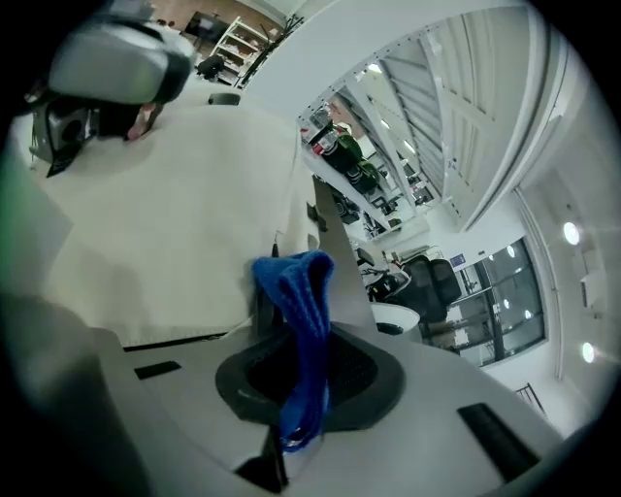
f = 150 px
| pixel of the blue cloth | column 303, row 320 |
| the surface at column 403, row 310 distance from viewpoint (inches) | 24 |
